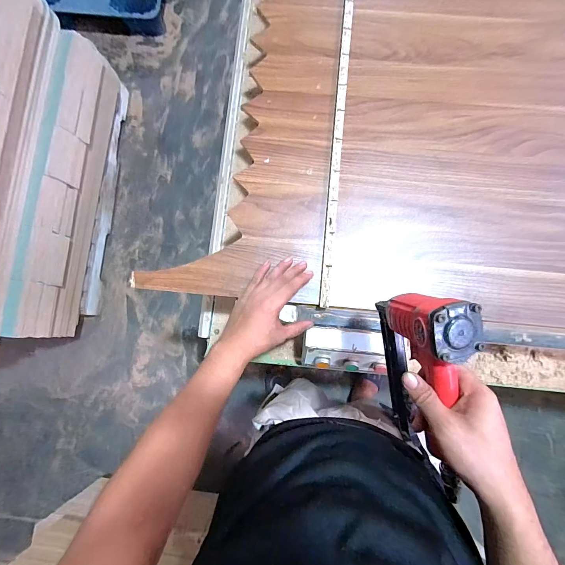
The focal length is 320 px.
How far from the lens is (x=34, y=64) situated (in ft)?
3.620

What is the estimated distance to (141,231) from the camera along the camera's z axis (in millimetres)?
1546

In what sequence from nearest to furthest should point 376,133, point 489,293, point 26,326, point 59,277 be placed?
point 489,293, point 376,133, point 26,326, point 59,277

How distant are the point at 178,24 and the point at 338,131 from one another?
163.7 cm

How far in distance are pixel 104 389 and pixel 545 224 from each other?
1635 mm

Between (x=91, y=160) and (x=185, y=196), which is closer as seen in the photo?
(x=91, y=160)

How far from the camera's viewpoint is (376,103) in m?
0.605

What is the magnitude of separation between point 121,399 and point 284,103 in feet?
4.469

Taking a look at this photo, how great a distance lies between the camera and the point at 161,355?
56.87 inches

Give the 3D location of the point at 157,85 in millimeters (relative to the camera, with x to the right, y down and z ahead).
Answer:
(-626, -984, 1654)

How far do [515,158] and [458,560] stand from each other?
2.021ft

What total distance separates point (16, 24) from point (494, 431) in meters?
1.571

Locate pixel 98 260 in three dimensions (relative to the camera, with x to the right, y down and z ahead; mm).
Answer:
(-835, -96, 1469)

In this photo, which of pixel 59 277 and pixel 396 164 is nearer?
pixel 396 164

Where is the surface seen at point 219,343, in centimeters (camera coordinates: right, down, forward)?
(-9.6, 9.5, 48.5)

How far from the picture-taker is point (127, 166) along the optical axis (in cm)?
159.7

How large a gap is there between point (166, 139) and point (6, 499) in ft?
5.848

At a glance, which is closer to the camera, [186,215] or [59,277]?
[59,277]

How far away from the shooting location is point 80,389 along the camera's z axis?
1440 mm

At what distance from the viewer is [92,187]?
140.7 cm

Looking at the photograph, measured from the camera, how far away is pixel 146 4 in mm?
1557

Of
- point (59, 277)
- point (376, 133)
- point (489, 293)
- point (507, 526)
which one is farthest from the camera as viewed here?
point (59, 277)

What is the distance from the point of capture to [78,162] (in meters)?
1.298
